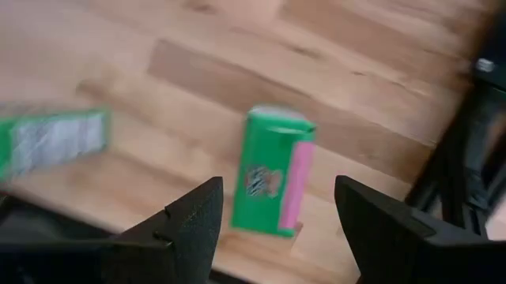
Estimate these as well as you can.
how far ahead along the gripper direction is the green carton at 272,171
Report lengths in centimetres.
3.5
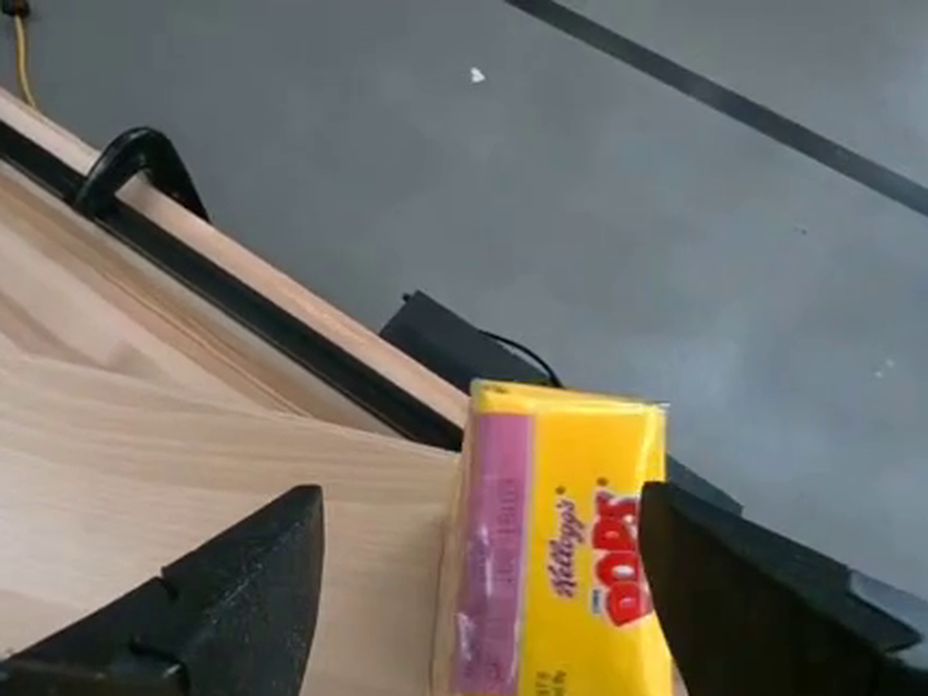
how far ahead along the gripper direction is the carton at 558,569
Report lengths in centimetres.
1.6
